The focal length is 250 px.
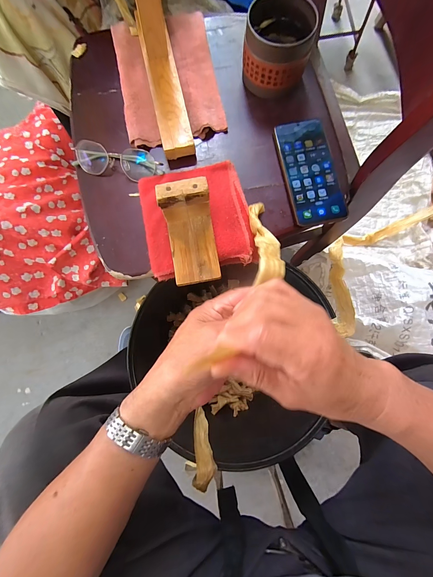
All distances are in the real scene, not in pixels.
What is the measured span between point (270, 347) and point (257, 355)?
1.0cm

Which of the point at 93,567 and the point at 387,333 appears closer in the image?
the point at 93,567

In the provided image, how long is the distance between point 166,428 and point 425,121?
0.374 m

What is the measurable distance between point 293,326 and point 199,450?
29.2 cm

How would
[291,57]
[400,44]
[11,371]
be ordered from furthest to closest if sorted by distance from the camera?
[11,371] → [291,57] → [400,44]

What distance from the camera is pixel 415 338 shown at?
506 millimetres

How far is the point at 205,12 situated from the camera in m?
0.570

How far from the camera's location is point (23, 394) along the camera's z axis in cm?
73.7

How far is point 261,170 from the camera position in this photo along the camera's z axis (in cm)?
38.1

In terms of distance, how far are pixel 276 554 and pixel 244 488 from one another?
428 mm

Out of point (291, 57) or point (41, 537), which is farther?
point (291, 57)

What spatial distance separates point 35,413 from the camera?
289 mm

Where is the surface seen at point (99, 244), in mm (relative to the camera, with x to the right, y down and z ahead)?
(-168, -63, 364)

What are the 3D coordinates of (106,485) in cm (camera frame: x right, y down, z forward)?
(-9.1, 16.3, 20.9)

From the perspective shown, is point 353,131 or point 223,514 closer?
point 223,514

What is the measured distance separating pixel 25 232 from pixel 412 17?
0.766 metres

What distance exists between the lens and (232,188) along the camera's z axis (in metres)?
0.367

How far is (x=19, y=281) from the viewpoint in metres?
0.644

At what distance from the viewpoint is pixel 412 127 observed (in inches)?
9.75

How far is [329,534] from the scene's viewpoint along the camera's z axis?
31.2cm

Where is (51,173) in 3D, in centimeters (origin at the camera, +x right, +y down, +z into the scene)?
(-45.9, -32.0, 70.5)

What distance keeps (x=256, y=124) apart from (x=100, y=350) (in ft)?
2.360

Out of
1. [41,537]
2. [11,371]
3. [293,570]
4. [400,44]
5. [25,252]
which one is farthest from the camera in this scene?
[11,371]
